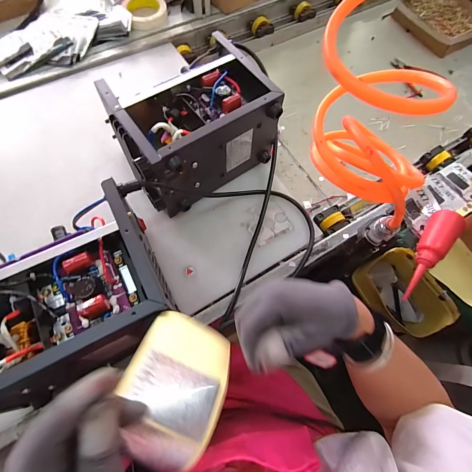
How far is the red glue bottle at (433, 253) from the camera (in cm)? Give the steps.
Endpoints: (464, 217), (402, 299)
Physical span: about 16.7 cm
Span in the image = sqrt((464 - 402)^2 + (299 - 217)^2) = 103 px
Focal length: about 290 px
Distance = focal length * physical span / span in the image = 290 * 16.7 / 103 = 47.0 cm
